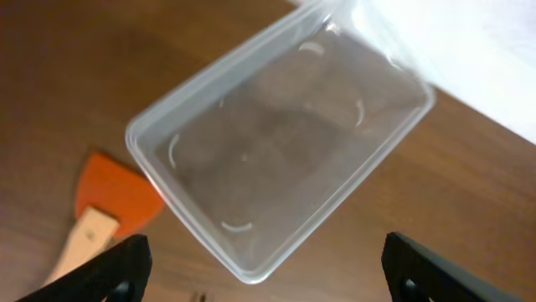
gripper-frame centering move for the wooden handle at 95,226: left 18.5 cm, down 12.8 cm
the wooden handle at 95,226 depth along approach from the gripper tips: 15.3 cm
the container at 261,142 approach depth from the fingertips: 26.8 cm
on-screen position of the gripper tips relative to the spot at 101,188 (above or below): below
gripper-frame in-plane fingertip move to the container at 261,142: left 0.9 cm, down 8.0 cm
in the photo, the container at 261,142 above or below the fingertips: above
